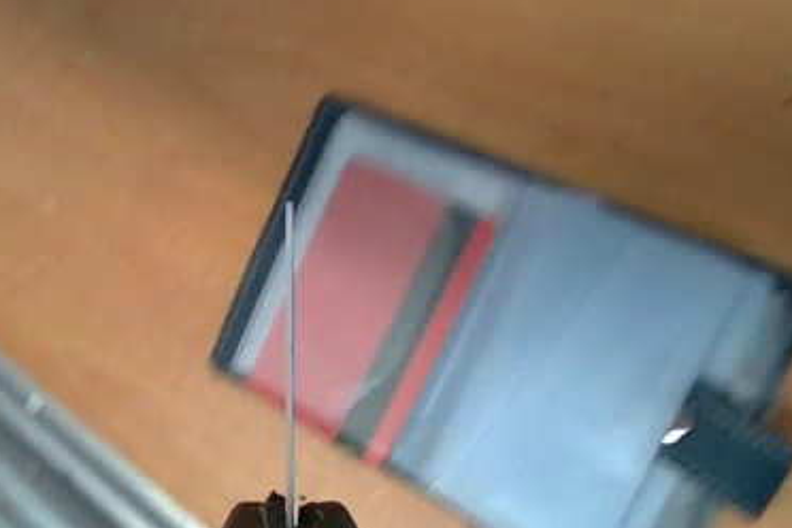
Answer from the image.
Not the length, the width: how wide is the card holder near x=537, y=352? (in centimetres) 9.8 cm
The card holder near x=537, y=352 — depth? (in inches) 9.2 in
